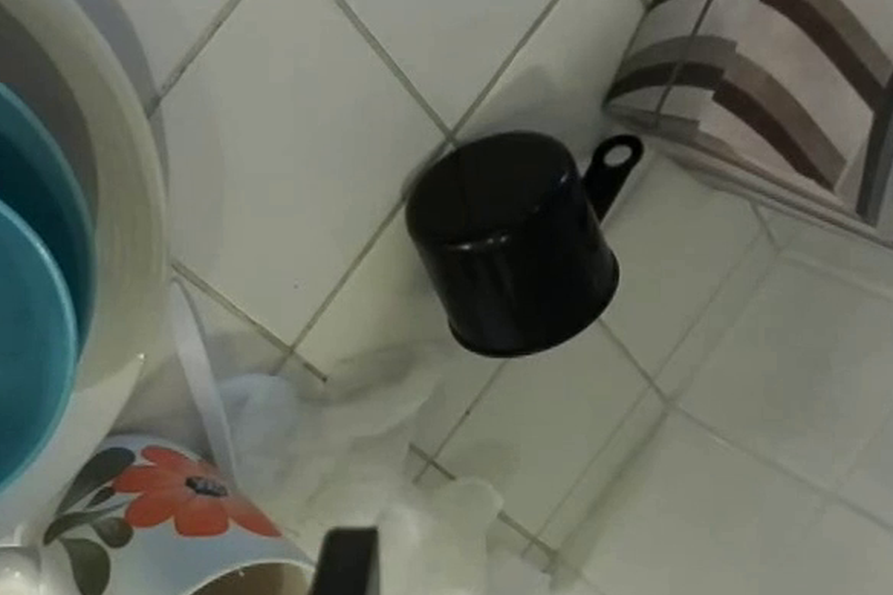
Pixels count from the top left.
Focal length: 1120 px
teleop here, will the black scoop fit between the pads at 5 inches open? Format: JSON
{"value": true}

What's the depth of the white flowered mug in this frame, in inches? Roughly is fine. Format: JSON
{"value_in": 15}

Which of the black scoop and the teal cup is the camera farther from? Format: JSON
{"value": "black scoop"}

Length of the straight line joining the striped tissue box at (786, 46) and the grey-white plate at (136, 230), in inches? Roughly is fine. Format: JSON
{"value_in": 10}

